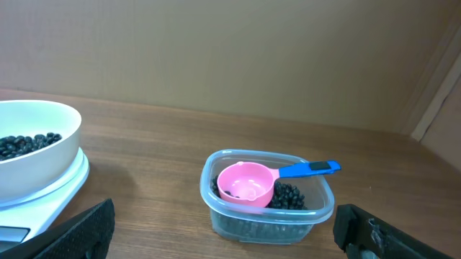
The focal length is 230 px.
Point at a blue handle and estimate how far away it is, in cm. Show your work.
Position in the image: (325, 167)
Edge pixels: (279, 172), (340, 166)
Apparent span = √((340 - 279)² + (172 - 166)²) = 61 px
True span ≈ 7.9 cm
Depth = focal length × true span / apparent span = 230 × 7.9 / 61 = 29.8 cm
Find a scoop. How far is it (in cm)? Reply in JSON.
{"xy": [247, 179], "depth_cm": 32.3}
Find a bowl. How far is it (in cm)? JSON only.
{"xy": [31, 118], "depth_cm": 34.3}
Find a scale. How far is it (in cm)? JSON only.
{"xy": [29, 212], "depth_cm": 26.3}
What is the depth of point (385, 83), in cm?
59.8
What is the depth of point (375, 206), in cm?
38.0
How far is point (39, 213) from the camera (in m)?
0.265
